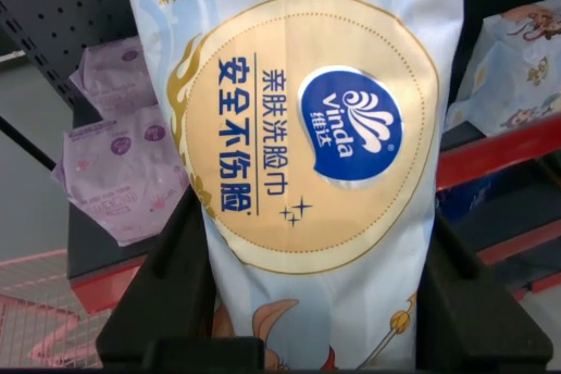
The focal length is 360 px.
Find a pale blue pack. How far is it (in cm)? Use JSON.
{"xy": [544, 69], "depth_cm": 33.2}
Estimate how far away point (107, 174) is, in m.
0.291
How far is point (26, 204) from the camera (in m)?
1.650
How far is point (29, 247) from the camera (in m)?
1.522
